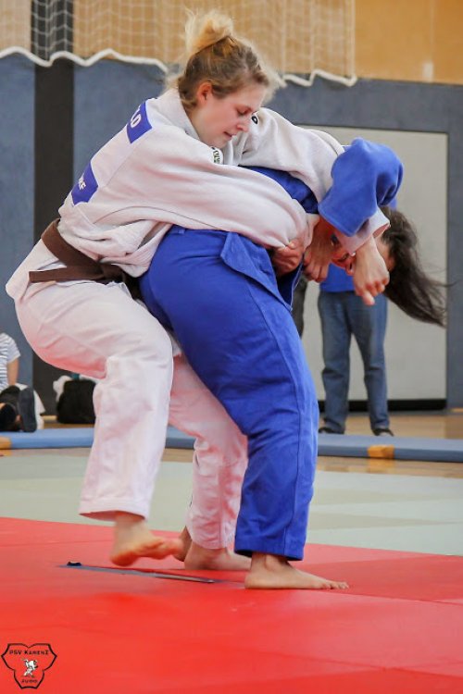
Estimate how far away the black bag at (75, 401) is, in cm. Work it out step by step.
Edge pixels: (76, 377), (76, 424)
Real size ≈ 34.1 cm
Size in the image = 424 - 377 = 47 px
Focal length ≈ 2030 px
Distance = focal length · real size / size in the image = 2030 · 34.1 / 47 = 1472.8 cm
